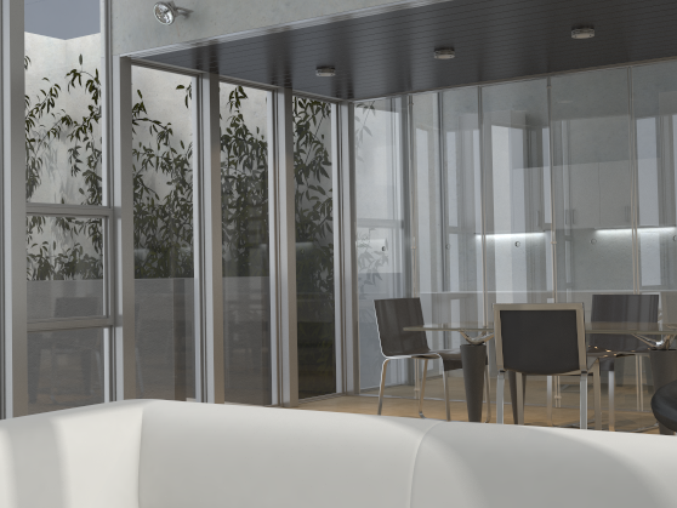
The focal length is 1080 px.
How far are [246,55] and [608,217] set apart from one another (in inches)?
121

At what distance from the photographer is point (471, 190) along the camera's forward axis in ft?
29.9

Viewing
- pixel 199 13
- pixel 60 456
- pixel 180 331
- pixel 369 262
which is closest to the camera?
pixel 60 456

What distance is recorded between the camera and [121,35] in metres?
7.62

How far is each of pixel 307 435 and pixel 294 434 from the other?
0.05 metres

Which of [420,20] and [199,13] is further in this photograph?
[199,13]

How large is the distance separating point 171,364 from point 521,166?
3223 mm

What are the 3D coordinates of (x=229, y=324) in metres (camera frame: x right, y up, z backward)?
(-0.87, -0.56, -8.66)

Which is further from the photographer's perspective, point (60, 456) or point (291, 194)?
point (291, 194)

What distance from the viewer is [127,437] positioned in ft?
11.4

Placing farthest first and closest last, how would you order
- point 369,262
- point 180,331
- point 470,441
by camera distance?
point 369,262
point 180,331
point 470,441

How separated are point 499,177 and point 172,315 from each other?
2.92 metres

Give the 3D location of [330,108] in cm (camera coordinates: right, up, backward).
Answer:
(-7, 133, -982)

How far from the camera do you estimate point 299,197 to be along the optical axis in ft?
30.9

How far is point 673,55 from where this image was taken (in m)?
7.92

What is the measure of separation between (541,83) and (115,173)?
3478mm

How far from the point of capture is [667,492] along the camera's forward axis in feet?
8.06

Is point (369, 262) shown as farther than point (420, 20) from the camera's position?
Yes

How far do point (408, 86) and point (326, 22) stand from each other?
8.42 feet

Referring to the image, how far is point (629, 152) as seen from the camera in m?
8.28

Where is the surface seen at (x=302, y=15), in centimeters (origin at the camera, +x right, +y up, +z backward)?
(-22, 148, -665)

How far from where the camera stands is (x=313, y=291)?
9.55 meters

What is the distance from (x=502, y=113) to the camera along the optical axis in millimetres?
8912
